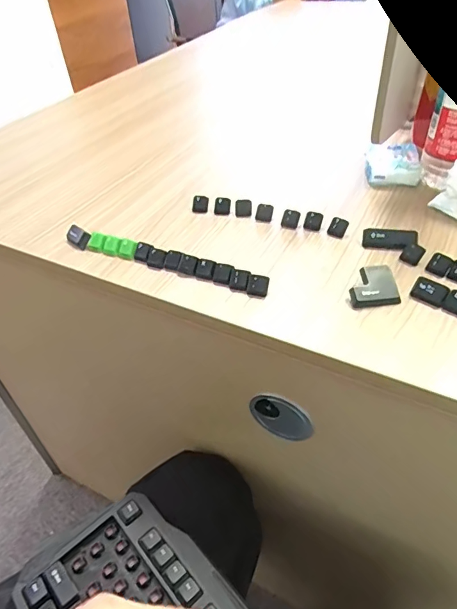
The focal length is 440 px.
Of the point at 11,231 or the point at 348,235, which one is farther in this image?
the point at 11,231

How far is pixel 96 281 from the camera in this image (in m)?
0.421

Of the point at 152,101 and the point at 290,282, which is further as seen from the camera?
the point at 152,101

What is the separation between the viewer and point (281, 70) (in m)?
1.067

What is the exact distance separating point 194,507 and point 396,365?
367 mm

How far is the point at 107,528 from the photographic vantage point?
42.9cm

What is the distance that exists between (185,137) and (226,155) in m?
0.075

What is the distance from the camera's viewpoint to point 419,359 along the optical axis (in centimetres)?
31.8

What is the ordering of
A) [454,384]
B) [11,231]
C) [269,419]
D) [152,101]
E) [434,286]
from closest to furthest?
1. [454,384]
2. [434,286]
3. [269,419]
4. [11,231]
5. [152,101]

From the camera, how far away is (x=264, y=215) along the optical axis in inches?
18.51

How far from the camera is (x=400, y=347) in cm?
32.8

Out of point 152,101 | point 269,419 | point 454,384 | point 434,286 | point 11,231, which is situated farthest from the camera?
point 152,101

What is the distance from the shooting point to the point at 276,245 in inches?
17.29

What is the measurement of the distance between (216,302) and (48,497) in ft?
2.916

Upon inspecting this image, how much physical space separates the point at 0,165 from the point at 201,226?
1.116ft

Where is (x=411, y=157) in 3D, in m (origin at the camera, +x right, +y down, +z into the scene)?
(0.216, -0.175, 0.518)

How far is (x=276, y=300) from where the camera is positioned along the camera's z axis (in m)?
0.375

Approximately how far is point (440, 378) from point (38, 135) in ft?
2.194

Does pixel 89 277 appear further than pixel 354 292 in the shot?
Yes

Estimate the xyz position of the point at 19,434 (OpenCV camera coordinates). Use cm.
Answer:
(-54.5, 34.0, 114.1)

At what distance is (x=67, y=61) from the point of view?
1.754 meters

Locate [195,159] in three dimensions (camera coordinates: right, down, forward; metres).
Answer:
(-0.045, -0.196, 0.591)

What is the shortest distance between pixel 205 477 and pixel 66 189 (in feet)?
1.344
